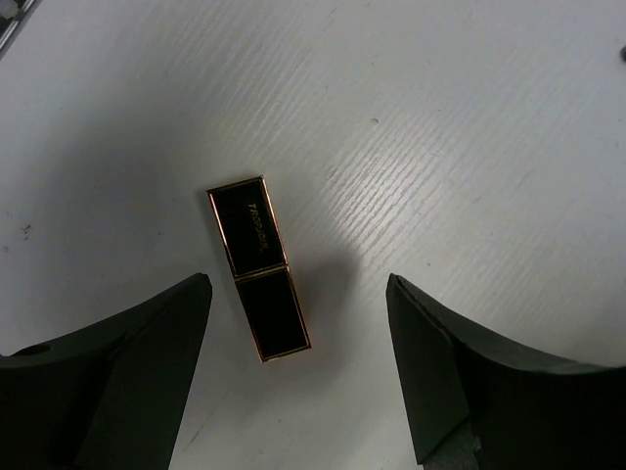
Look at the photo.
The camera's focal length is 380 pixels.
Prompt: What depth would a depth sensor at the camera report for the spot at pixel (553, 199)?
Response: 18.7 centimeters

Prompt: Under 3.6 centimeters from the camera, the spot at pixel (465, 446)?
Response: no

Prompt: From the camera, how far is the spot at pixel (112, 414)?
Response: 7.9 centimeters

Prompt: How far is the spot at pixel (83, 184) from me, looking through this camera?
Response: 16.1 centimeters

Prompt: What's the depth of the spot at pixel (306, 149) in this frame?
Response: 17.0 centimeters

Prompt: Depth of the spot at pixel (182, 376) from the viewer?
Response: 12.2 centimeters

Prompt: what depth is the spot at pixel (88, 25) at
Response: 15.1 centimeters

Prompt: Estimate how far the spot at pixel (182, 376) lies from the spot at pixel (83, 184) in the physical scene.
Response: 9.5 centimeters

